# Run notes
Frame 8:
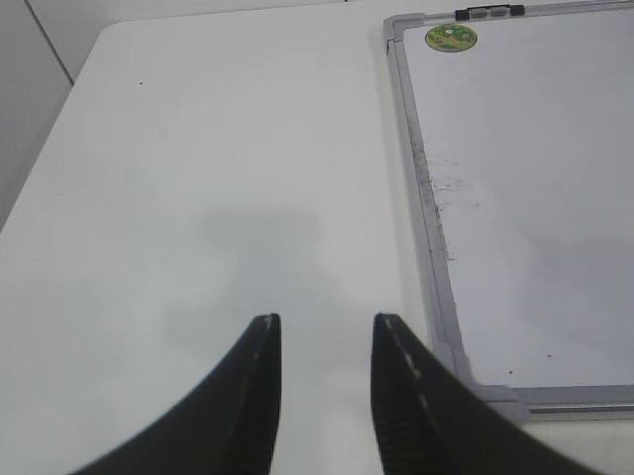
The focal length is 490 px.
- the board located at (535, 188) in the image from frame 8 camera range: 40.1 centimetres.
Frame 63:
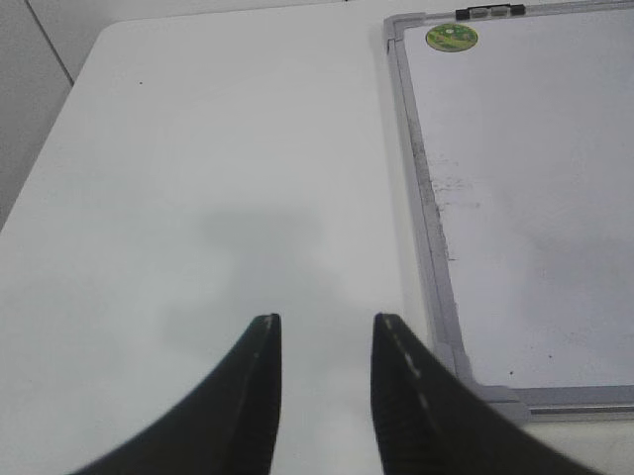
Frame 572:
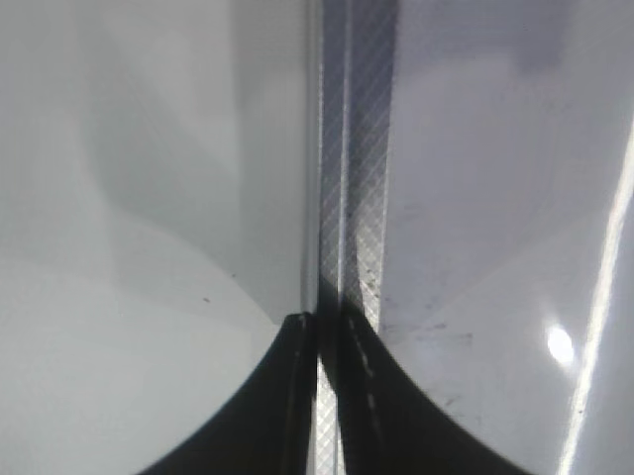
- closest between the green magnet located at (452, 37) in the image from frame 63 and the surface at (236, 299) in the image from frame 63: The surface at (236, 299) in the image from frame 63.
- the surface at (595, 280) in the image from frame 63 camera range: 34.5 centimetres.
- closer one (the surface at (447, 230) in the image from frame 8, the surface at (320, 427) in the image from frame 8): The surface at (320, 427) in the image from frame 8.
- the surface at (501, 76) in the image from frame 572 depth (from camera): 10.9 centimetres.
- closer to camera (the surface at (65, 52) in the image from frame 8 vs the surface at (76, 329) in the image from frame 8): The surface at (76, 329) in the image from frame 8.
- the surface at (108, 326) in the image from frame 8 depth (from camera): 36.2 centimetres.
